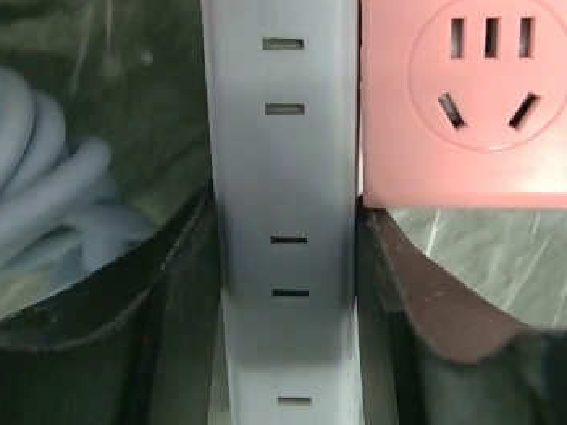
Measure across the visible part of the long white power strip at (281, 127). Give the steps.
Actual size ≈ 2.9 cm
Edges: (210, 127), (356, 127)
Apparent size = 356 - 210 = 146 px
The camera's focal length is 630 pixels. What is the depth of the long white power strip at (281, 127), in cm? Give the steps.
Depth = focal length * actual size / apparent size = 630 * 2.9 / 146 = 12.5 cm
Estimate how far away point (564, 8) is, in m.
0.114
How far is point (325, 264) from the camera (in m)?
0.134
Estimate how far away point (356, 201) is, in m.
0.134
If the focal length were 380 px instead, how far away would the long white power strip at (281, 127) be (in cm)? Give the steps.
Depth = focal length * actual size / apparent size = 380 * 2.9 / 146 = 7.5 cm
